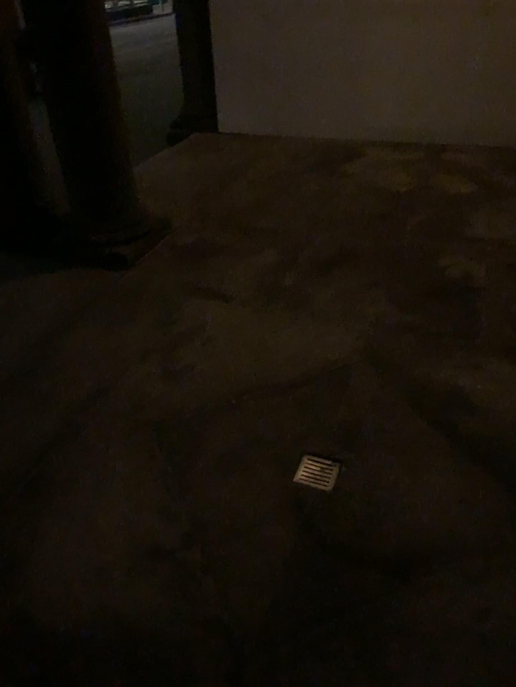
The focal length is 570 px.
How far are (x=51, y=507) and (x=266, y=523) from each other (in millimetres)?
737

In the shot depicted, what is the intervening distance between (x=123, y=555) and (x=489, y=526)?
1.15 meters

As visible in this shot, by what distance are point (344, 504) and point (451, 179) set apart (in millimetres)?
3373

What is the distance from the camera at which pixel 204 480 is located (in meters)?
2.01

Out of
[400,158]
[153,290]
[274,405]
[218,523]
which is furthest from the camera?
[400,158]

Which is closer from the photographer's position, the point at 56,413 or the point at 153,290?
the point at 56,413

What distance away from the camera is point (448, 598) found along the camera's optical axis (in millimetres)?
1604

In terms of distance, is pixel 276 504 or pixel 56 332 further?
pixel 56 332

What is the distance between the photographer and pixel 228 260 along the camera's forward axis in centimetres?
345

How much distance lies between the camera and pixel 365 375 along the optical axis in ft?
8.11

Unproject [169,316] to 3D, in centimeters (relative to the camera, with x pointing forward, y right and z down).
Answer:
(294, -45, -10)

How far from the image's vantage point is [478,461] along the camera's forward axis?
2033 millimetres

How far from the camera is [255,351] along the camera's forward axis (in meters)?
2.65

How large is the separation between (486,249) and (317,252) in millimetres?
1010

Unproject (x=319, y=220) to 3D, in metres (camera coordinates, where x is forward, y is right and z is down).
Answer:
(3.90, 0.43, -0.80)

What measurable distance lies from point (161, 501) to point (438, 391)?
1202mm

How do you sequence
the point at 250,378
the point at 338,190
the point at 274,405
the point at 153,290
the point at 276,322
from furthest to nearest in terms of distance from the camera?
the point at 338,190 > the point at 153,290 > the point at 276,322 > the point at 250,378 > the point at 274,405

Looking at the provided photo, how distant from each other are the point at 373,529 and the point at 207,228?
2.57 meters

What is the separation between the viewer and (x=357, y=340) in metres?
2.69

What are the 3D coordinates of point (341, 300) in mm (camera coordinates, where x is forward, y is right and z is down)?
(3012, 448, -188)

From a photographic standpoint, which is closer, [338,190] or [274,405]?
[274,405]

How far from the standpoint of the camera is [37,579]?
1707mm

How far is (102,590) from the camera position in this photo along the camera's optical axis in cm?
167
